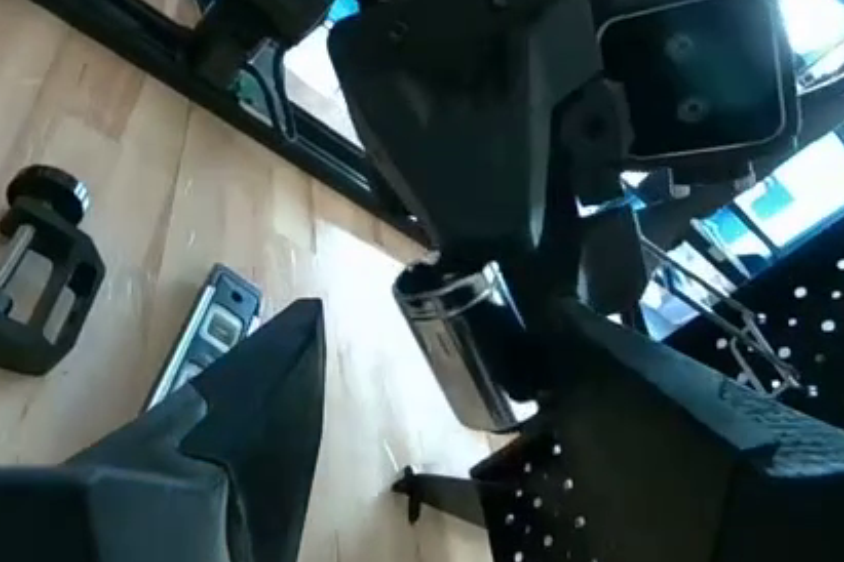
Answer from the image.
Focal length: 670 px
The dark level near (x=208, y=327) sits 30.5cm from the gripper's fingertips.
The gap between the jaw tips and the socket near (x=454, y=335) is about 0.5cm.
